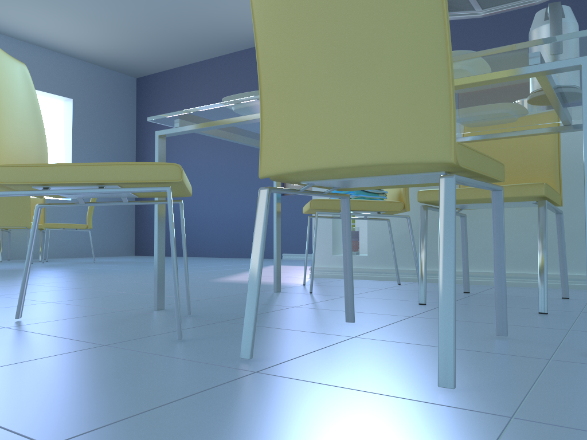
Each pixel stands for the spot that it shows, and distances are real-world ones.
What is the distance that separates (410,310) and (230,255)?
4.72 m

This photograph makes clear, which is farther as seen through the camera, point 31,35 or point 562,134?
point 31,35

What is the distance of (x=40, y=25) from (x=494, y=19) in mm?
4563

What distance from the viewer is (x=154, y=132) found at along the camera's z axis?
22.7ft

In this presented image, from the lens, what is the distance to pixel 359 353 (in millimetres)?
957

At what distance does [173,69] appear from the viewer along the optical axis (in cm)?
676

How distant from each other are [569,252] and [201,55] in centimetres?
520

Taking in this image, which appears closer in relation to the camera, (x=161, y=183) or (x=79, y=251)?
(x=161, y=183)

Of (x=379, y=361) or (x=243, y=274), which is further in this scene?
(x=243, y=274)

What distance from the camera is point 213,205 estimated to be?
248 inches

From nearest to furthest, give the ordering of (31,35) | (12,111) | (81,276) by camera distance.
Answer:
(12,111), (81,276), (31,35)

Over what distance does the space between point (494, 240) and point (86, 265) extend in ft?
13.0

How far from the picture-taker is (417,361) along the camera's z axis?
90 cm

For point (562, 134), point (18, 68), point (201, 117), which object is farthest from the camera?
point (562, 134)

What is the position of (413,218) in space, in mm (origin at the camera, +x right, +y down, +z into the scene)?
(609, -7, 2589)

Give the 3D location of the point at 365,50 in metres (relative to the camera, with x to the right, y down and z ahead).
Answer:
(0.12, -0.27, 0.82)

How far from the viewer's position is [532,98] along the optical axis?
1316 mm

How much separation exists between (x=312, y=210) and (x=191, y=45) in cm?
450

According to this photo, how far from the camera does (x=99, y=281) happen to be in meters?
2.65

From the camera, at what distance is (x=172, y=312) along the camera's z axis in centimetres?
151

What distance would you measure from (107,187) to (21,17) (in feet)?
16.8

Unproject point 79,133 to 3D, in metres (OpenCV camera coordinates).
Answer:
(-2.69, -1.09, 6.40)

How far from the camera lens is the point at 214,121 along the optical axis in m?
1.44
